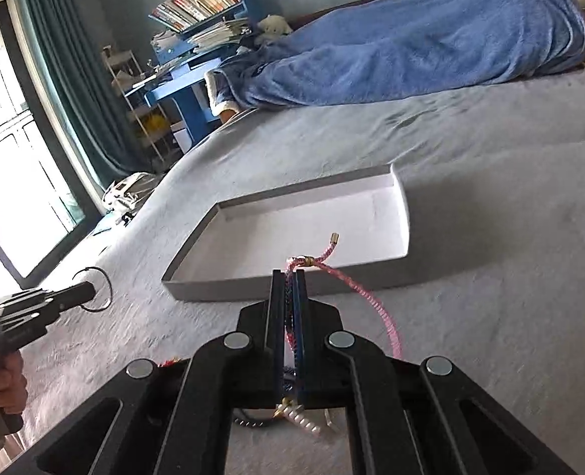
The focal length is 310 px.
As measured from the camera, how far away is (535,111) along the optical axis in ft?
1.473

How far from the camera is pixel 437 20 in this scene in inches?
28.73

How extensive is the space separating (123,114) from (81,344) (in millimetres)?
2068

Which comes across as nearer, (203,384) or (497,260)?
(203,384)

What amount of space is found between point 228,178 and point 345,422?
58.6cm

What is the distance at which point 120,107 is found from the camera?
1.856m

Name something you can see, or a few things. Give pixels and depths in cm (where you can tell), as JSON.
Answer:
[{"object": "pink cord bracelet", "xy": [387, 320]}, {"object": "box", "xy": [238, 285], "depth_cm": 32.5}]

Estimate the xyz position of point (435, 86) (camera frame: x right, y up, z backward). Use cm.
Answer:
(42.9, 43.3, -76.1)

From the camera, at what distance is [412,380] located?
72 mm

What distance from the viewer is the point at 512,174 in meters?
0.343

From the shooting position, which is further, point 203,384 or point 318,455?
point 318,455

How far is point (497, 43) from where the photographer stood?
594 millimetres

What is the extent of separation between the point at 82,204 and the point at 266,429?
2290mm

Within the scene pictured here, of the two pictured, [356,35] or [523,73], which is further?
[356,35]

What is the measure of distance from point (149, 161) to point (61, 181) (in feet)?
2.329

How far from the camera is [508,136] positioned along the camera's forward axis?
1.386 ft

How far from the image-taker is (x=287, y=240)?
0.410 meters

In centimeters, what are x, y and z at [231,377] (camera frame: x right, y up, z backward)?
(-1.5, -3.6, -7.2)
